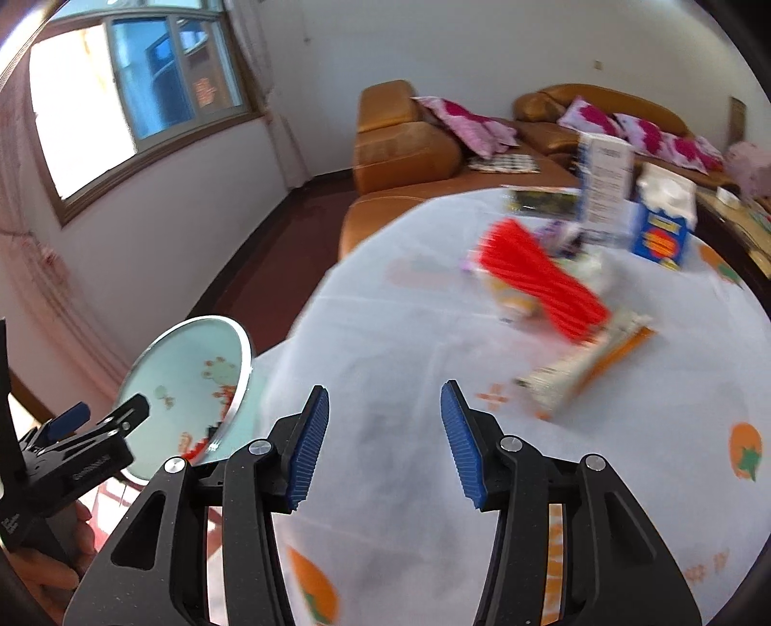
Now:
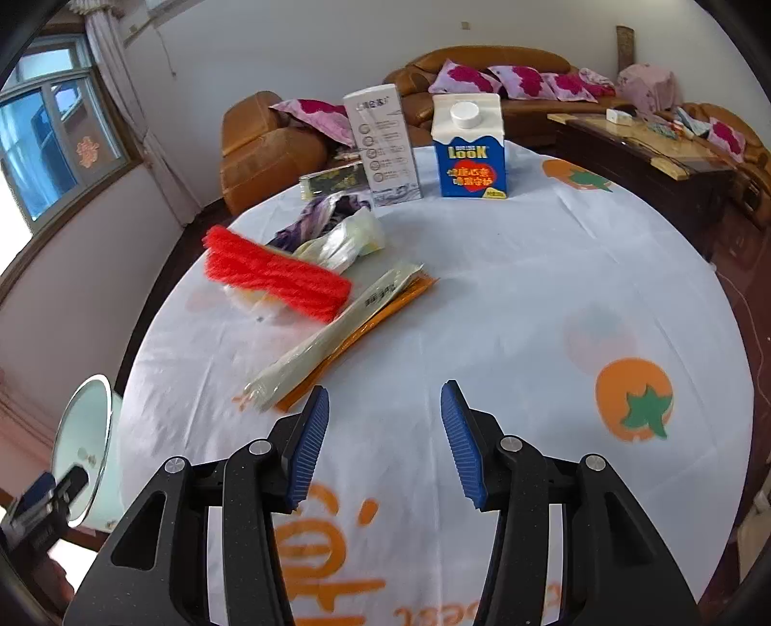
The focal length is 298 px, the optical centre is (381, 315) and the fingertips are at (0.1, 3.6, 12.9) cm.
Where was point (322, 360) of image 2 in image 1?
[587, 378]
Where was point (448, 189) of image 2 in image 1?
[636, 248]
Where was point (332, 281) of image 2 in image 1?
[599, 308]
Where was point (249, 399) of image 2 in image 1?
[502, 399]
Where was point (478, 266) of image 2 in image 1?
[668, 326]
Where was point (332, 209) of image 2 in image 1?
[573, 236]
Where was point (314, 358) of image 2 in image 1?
[586, 374]
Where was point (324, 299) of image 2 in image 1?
[585, 322]
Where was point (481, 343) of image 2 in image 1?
[680, 391]
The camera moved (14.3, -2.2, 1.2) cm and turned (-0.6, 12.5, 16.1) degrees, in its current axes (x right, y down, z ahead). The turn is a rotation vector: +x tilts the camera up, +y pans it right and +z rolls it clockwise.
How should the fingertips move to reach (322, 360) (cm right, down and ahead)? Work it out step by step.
Match in image 1: (587, 378)
Lens distortion: too large to triangulate
Depth by eye ≈ 18.2 cm
Right of the camera = (x - centre x) * depth / focal length = (322 - 381) * 18.2 / 298 = -3.6 cm
Down from the camera = (y - centre y) * depth / focal length = (360 - 315) * 18.2 / 298 = 2.7 cm
Offset = (right, down, depth) - fingertips = (-3.6, 2.7, 18.2) - (0.1, 3.6, 12.9) = (-3.7, -0.9, 5.3) cm
If I closed now, would that point be between the fingertips? no
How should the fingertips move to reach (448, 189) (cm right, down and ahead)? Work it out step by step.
Match in image 1: (636, 248)
Lens distortion: too large to triangulate
Depth by eye ≈ 29.4 cm
Right of the camera ≈ 7.2 cm
Down from the camera ≈ -13.5 cm
Offset = (right, down, depth) - fingertips = (7.2, -13.5, 29.4) - (0.1, 3.6, 12.9) = (7.1, -17.1, 16.5) cm
If I closed now, would that point be between the fingertips? no
